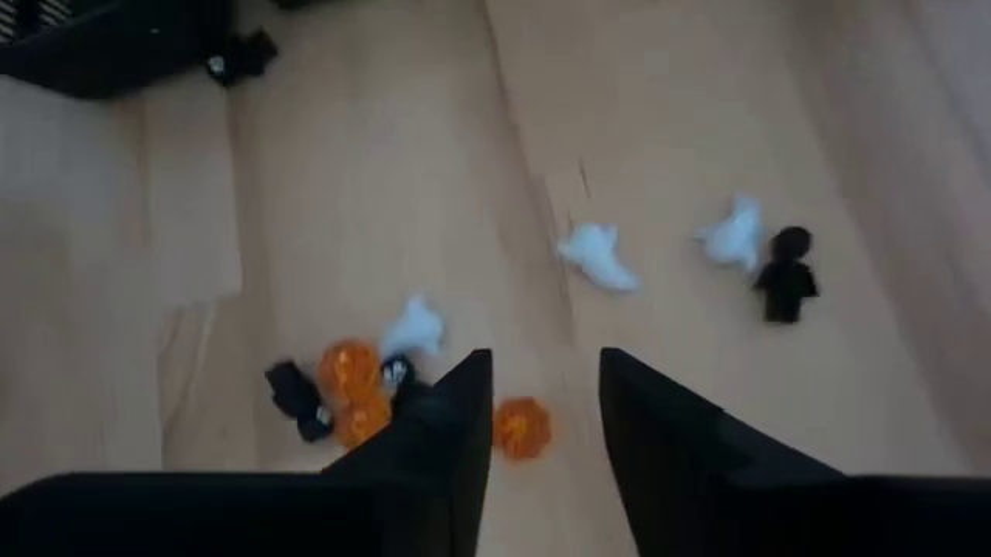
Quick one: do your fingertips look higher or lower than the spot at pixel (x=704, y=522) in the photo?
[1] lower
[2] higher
[2] higher
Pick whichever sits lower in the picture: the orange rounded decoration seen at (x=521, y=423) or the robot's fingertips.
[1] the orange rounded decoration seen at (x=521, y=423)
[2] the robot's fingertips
[1] the orange rounded decoration seen at (x=521, y=423)
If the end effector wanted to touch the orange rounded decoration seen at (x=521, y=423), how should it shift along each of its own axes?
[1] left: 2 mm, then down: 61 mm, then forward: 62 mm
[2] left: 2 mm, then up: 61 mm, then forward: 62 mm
[1] left: 2 mm, then down: 61 mm, then forward: 62 mm
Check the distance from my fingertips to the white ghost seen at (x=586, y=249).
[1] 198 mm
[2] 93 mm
[2] 93 mm
